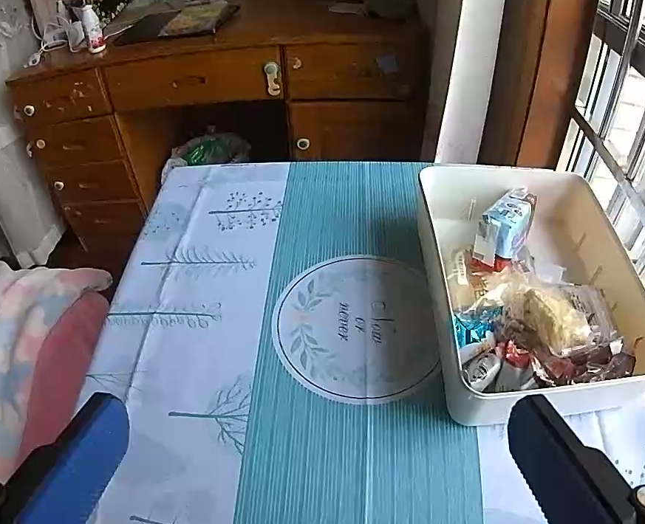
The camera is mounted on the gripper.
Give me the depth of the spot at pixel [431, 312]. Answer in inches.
20.4in
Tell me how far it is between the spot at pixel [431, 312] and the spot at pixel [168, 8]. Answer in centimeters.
135.4cm
